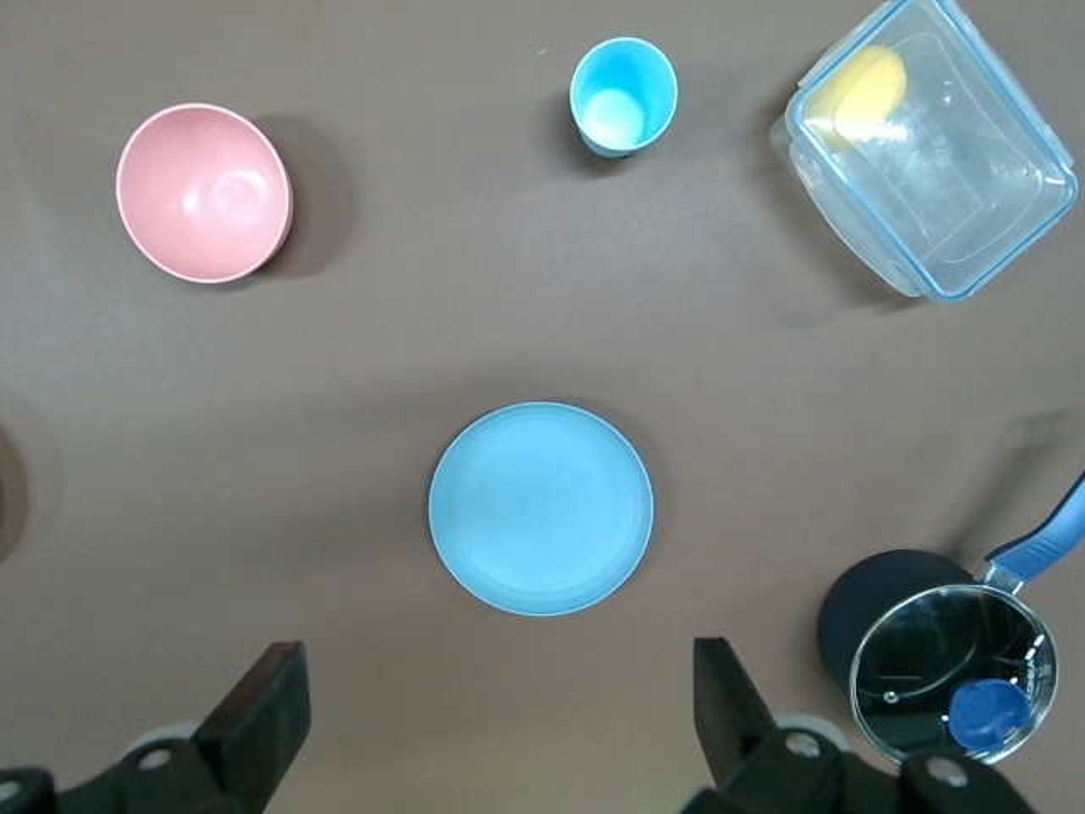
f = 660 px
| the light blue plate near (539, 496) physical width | 0.20 metres |
